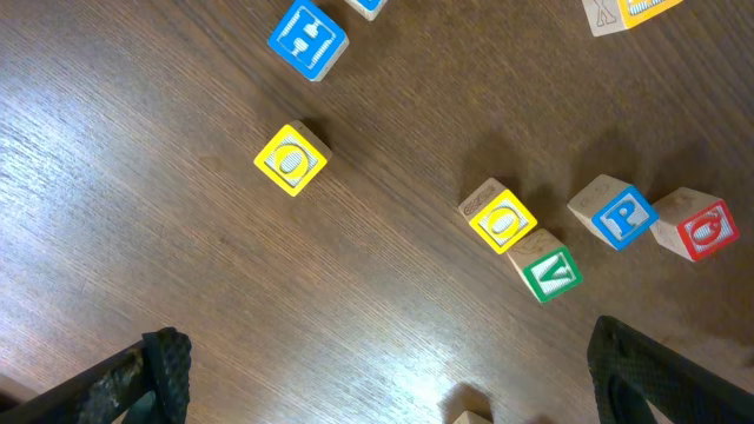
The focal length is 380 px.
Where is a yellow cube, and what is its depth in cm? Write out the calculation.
Location: (295, 154)
Opposite edges: (272, 138), (313, 176)
Apparent span = sqrt((313 - 272)^2 + (176 - 138)^2) = 56 px
Actual span: about 3.0 cm
Depth = focal length * actual span / apparent span = 380 * 3.0 / 56 = 20.4 cm
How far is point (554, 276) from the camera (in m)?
0.236
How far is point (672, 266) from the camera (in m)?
0.268
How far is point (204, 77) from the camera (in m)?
0.227
